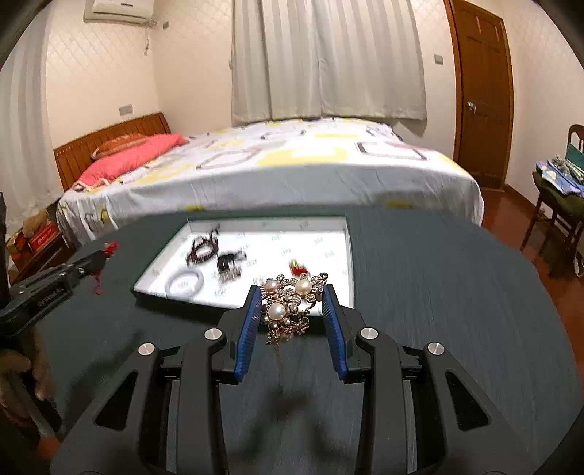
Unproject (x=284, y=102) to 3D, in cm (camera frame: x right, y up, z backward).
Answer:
(-6.1, 110.2, -164.0)

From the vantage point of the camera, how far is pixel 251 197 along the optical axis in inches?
23.55

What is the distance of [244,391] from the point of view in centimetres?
18.8

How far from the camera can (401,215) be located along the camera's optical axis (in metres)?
0.468

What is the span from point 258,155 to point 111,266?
0.562 metres

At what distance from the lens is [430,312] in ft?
0.783

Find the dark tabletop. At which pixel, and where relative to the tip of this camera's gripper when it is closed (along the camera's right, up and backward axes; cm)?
(438, 292), offset (20.7, -4.4, -13.5)

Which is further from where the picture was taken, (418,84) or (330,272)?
(418,84)

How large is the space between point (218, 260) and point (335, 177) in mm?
346

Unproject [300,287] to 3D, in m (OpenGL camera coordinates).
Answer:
(0.005, -0.030, -0.128)

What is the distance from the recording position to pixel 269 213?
0.551 metres

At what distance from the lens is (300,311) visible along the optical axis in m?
0.121

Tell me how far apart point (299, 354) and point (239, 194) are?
1.560 ft

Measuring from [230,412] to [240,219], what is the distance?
337 millimetres

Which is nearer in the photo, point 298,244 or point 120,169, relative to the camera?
point 298,244

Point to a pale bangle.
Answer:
[184, 283]

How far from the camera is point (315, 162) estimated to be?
0.552 metres

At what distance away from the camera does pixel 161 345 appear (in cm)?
23.5

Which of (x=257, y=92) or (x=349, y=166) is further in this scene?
(x=257, y=92)

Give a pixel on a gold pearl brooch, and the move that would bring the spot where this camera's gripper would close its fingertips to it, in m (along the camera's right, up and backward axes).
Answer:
(289, 307), offset (-0.002, -0.004, 0.007)
